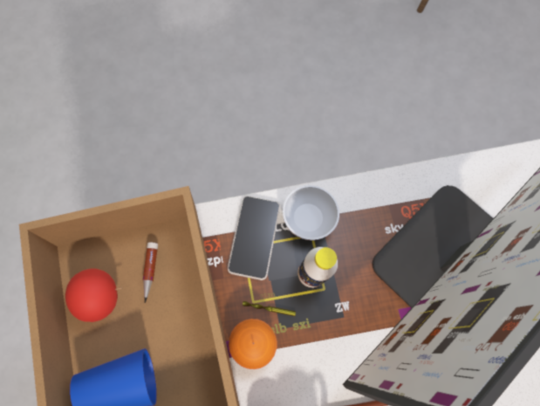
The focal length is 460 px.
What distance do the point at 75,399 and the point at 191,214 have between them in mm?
313

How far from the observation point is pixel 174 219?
807mm

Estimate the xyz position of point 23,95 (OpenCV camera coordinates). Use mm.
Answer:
(-1024, -447, 1866)

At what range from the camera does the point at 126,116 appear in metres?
1.864

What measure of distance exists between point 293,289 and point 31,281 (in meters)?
0.408

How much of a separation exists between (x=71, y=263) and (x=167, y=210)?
0.642 feet

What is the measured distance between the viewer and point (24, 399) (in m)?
1.526

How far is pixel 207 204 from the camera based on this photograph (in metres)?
0.822

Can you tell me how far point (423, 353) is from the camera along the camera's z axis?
474 mm

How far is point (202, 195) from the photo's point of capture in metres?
1.782

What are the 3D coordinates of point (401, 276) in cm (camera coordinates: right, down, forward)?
(22.0, 12.3, 79.3)

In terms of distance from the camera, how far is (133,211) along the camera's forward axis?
0.714m

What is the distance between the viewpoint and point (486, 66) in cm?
202.7

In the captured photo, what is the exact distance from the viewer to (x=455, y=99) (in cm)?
197.1

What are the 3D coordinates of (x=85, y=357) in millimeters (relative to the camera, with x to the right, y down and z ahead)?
(-298, 249, 729)

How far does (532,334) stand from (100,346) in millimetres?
628

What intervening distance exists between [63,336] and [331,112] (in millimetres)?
1462

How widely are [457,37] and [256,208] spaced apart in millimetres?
1668
